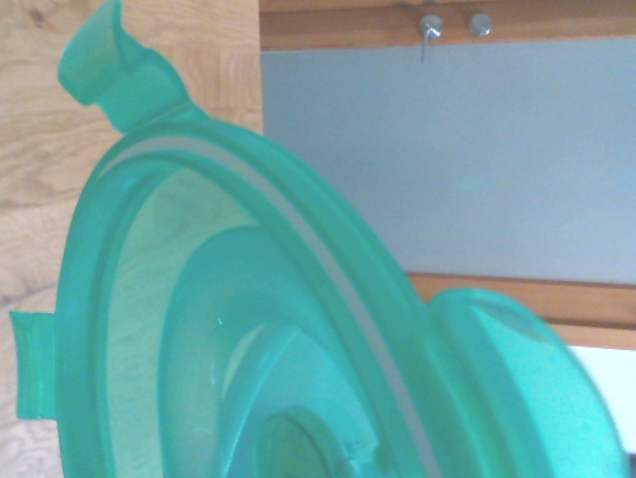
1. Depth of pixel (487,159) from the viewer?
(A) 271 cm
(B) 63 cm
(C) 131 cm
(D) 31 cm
A
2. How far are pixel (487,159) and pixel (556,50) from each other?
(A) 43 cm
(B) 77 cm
A
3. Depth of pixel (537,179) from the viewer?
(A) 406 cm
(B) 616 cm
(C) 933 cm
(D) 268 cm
D
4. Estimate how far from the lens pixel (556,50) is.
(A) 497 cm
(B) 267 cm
B
